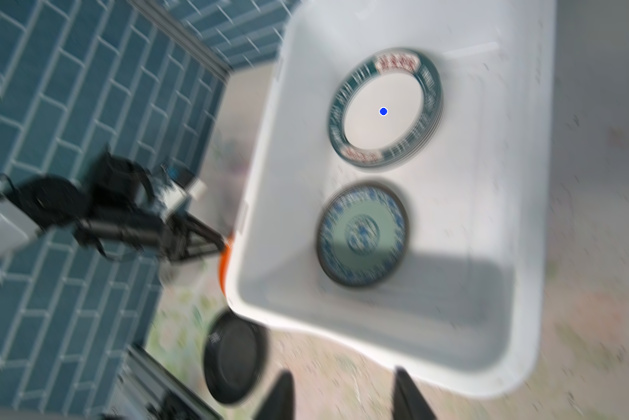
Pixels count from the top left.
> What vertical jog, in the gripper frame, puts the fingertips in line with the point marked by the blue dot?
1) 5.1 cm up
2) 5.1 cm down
1) 5.1 cm up
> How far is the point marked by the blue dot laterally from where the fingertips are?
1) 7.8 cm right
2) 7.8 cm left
1) 7.8 cm right
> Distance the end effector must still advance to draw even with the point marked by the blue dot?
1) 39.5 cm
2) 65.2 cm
1) 39.5 cm
